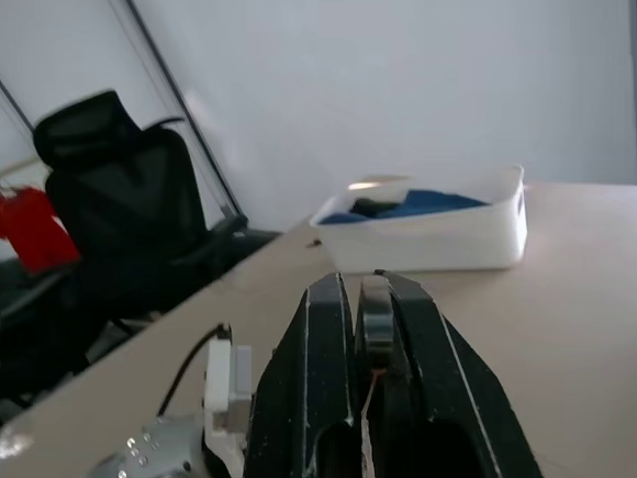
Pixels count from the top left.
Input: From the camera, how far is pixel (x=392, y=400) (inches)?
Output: Pixel (x=392, y=400) sits about 2.4 in away.
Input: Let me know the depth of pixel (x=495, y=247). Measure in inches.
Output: Looks like 17.8 in.
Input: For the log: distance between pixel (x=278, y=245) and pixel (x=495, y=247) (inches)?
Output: The distance is about 16.6 in.
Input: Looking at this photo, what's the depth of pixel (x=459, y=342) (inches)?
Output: That's 2.7 in.
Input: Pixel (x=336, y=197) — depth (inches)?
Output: Estimated at 24.4 in.
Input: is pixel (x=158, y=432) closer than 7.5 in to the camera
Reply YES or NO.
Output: NO.
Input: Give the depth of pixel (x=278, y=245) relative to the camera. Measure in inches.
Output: Estimated at 31.0 in.
